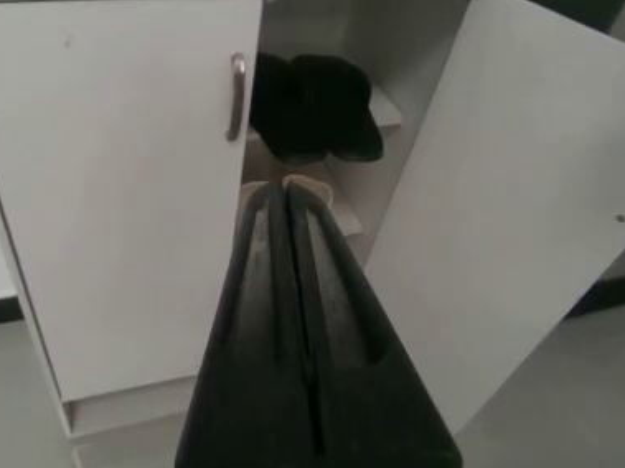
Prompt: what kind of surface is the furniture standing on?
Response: A smooth grey floor.

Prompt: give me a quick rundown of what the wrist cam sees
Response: A white cabinet stands with its right door swung open and its left door shut. Dark items that look like caps sit on a shelf inside, with something pale on the level below. The black gripper fingers point toward the opening from the bottom of the frame.

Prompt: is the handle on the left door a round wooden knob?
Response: No, it's a curved metal pull.

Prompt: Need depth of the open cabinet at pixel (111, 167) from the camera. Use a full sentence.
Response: The open cabinet at pixel (111, 167) appears at a camera distance of 15.2 in.

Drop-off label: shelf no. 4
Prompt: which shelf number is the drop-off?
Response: The drop-off is shelf no. 4.

